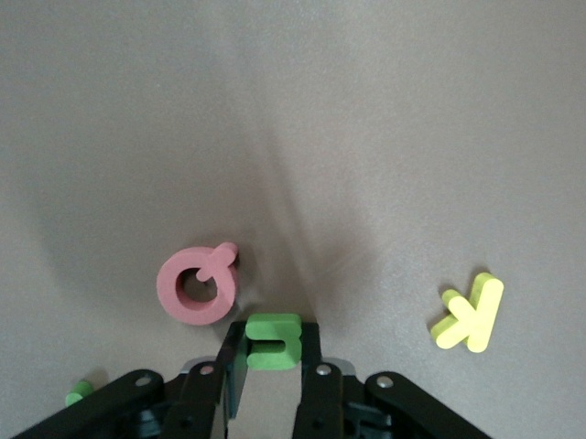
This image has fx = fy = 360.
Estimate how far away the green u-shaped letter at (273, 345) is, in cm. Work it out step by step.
Physical size ≈ 2.4 cm
Edges: (273, 314), (273, 369)
Apparent size = 369 − 314 = 55 px
Depth = focal length × physical size ÷ apparent size = 360 × 2.4 ÷ 55 = 15.7 cm
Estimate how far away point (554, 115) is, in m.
0.14
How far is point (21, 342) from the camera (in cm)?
16.1
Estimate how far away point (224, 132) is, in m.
0.14
